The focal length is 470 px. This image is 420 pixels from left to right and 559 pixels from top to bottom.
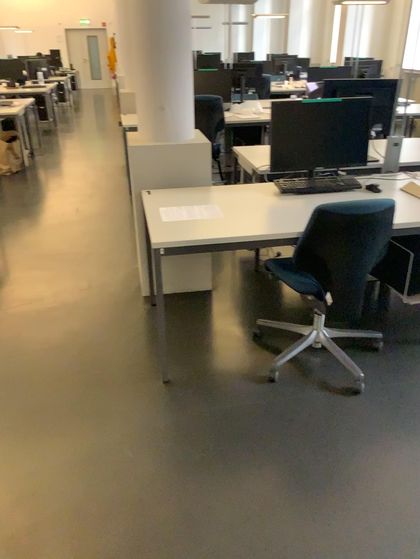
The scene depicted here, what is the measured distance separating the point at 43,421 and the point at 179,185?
1.45m

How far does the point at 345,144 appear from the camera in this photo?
2543 mm

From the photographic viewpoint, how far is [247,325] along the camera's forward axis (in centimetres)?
270

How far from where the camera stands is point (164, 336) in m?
2.57

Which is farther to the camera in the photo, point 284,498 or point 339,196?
point 339,196

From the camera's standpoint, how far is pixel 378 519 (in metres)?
1.58

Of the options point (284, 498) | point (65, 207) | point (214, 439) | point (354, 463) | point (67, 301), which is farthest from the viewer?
point (65, 207)

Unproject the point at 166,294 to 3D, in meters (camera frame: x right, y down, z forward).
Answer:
(-0.27, 0.14, 2.96)

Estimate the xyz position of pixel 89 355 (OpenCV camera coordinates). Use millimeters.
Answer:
(-625, 432, 2441)

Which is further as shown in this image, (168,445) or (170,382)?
(170,382)

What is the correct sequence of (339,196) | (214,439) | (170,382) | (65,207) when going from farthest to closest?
(65,207), (339,196), (170,382), (214,439)

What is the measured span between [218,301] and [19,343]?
1180mm

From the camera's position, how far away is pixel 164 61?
8.27 ft

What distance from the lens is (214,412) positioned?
2.05 m

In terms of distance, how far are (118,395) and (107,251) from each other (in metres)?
1.76

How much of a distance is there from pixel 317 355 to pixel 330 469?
0.73 meters

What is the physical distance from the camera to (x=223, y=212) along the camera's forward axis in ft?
7.48

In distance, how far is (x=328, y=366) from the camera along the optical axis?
2338 millimetres

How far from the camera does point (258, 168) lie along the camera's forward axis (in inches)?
131

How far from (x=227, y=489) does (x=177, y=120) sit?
6.38ft

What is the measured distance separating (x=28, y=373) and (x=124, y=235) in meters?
1.84

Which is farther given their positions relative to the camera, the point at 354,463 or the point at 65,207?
the point at 65,207

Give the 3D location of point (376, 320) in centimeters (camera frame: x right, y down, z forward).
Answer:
(94, 27, 262)
